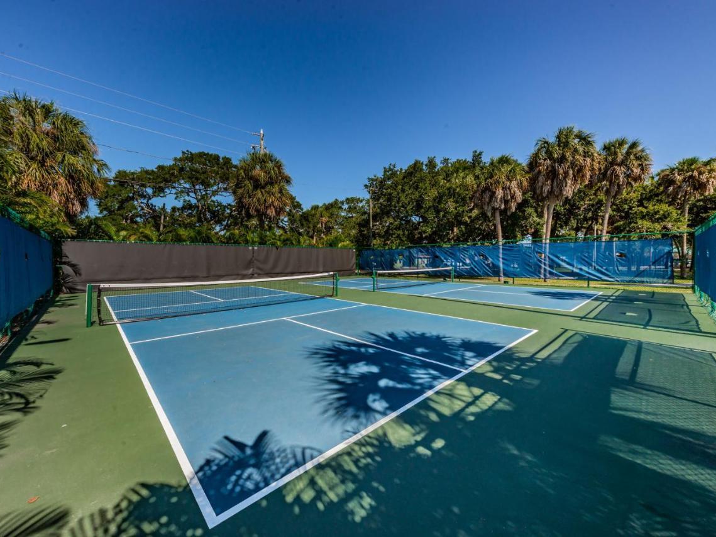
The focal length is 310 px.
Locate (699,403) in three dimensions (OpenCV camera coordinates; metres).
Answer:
(4.23, 1.68, 3.98)

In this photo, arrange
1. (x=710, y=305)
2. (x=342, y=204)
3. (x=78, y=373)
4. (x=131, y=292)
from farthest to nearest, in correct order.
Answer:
(x=342, y=204)
(x=131, y=292)
(x=710, y=305)
(x=78, y=373)

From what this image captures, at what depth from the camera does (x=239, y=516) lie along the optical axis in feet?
7.06

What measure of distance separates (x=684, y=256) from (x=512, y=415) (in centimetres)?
2555

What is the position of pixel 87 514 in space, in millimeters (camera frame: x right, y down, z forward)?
(-1949, 1771, 2138)

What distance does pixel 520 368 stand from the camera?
16.6 ft

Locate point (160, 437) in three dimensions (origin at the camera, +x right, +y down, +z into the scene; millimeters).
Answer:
(-2055, 1752, 3113)

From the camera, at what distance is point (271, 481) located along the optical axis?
8.18ft

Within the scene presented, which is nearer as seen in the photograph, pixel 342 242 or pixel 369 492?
pixel 369 492

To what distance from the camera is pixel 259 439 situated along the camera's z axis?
3076 mm

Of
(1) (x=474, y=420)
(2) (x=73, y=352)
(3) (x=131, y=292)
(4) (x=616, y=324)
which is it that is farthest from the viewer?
(3) (x=131, y=292)

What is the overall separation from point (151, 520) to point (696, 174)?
3734 cm

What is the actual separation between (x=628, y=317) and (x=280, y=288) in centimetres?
1528

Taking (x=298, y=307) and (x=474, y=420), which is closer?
(x=474, y=420)

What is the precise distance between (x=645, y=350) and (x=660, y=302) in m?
7.78

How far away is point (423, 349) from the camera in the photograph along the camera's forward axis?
599 cm

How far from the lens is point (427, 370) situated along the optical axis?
4.97m

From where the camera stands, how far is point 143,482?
8.08 feet

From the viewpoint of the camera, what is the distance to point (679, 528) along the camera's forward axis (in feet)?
7.11

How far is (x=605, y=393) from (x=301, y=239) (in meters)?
22.0

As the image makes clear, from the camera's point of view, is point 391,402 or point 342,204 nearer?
point 391,402

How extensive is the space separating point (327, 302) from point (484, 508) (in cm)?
996

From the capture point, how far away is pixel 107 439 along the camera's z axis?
3057mm
